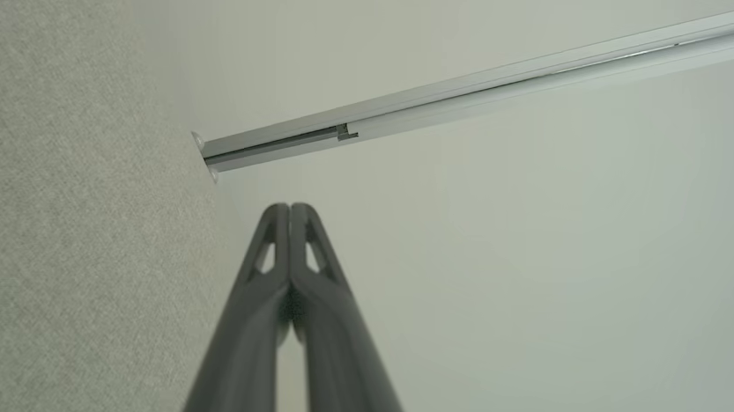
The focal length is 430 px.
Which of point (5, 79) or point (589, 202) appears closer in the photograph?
point (5, 79)

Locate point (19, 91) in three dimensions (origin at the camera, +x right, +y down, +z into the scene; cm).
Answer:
(-17.1, -5.6, 18.5)

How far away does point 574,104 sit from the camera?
70.8 cm

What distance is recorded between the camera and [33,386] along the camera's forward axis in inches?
6.46

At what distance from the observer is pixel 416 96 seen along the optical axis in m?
0.699

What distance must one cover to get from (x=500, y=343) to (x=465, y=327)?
85mm

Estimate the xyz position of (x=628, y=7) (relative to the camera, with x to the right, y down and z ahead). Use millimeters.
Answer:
(364, -280, 644)

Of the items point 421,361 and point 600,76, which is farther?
point 421,361

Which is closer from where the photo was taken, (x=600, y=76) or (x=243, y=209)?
(x=600, y=76)

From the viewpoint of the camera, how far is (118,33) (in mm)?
296

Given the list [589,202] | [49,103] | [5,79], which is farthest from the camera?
[589,202]

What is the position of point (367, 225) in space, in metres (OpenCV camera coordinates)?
(-0.001, 0.036, 0.821)

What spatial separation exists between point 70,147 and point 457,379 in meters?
0.979

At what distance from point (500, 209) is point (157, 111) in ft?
2.044

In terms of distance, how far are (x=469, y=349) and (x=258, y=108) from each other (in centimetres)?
67.0

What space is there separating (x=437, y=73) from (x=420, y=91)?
0.036 m

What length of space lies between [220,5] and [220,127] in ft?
0.641

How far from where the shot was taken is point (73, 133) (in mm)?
220

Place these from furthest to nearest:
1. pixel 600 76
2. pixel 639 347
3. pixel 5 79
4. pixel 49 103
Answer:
pixel 639 347 → pixel 600 76 → pixel 49 103 → pixel 5 79

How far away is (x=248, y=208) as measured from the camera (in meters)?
0.800

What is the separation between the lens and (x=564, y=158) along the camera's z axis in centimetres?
75.3

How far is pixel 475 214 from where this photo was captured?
0.807m

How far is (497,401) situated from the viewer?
105.5cm
